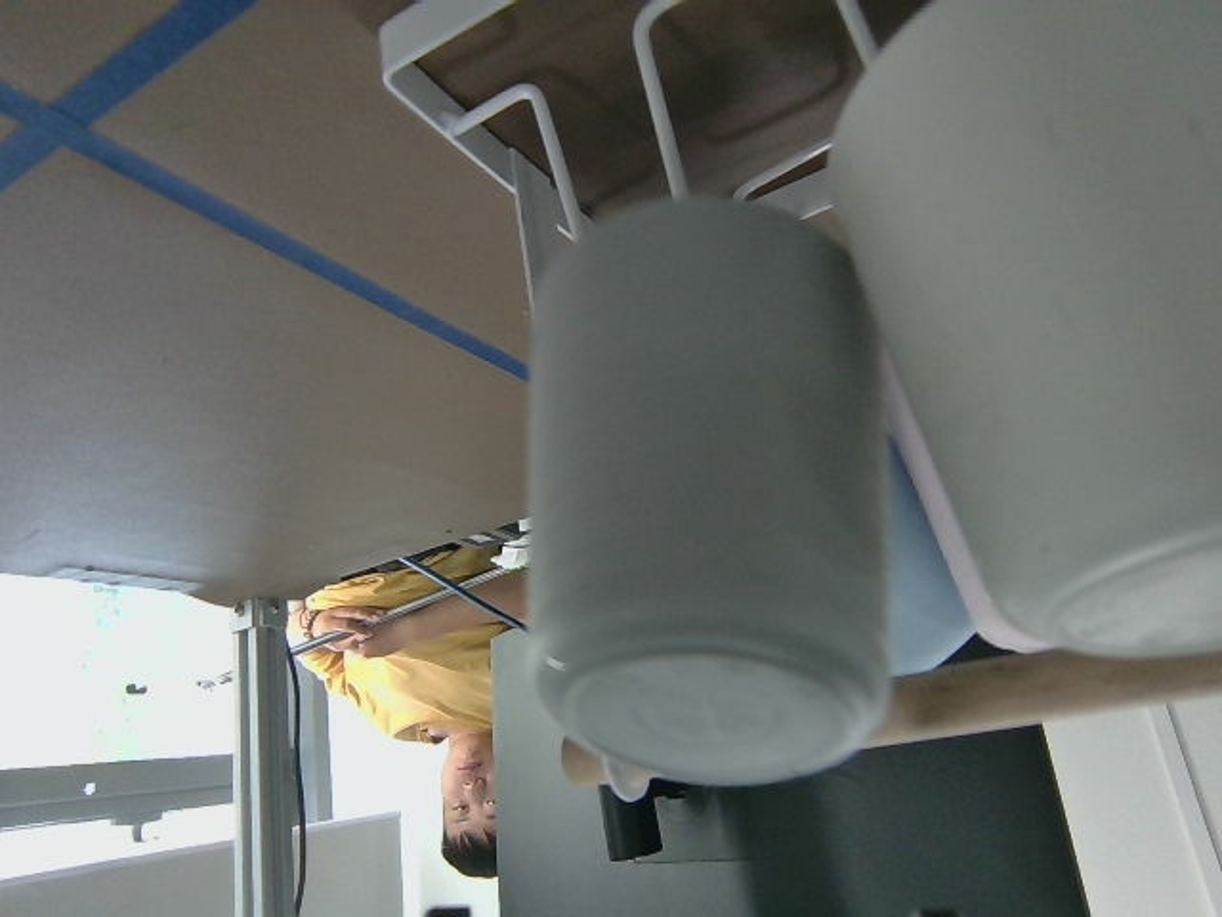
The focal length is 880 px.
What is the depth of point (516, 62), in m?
0.224
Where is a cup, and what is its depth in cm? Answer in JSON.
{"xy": [711, 591], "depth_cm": 12.7}
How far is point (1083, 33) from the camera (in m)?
0.113
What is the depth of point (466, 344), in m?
0.364
